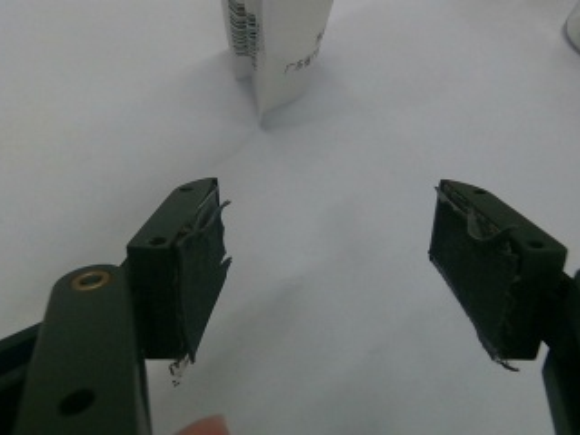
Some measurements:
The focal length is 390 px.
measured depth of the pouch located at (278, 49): 0.165 meters
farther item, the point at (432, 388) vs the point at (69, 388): the point at (432, 388)
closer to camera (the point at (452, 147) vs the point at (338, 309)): the point at (338, 309)
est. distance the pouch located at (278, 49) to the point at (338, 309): 0.109 meters
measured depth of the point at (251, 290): 0.142 meters
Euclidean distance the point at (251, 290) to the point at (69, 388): 0.091 meters
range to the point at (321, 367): 0.130 meters
